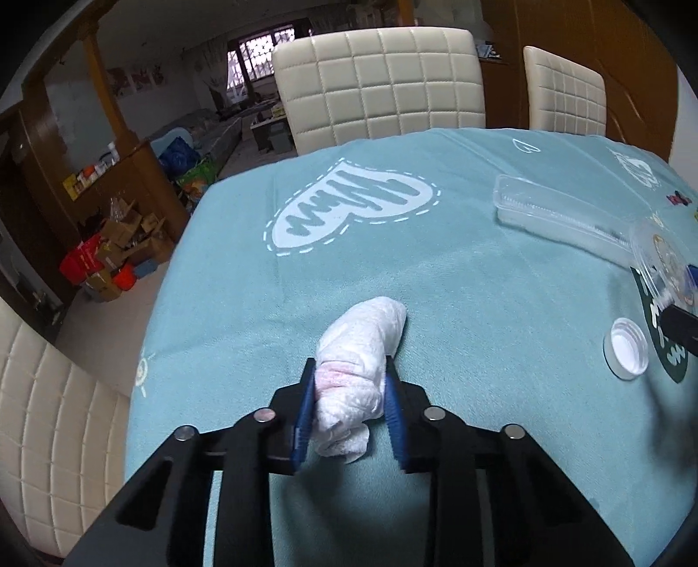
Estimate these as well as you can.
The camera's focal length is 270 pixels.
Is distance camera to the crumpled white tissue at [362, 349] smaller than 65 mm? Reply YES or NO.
NO
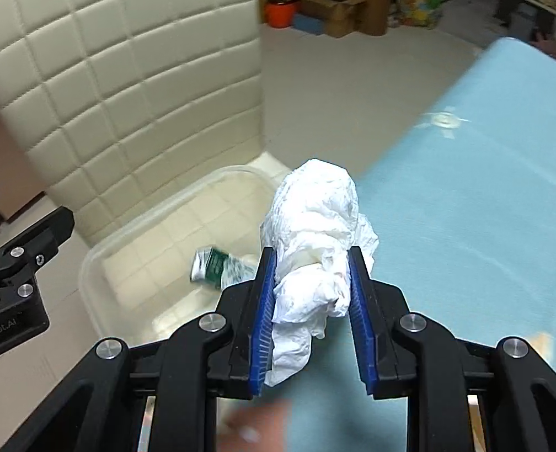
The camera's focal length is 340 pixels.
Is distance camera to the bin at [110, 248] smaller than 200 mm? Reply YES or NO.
NO
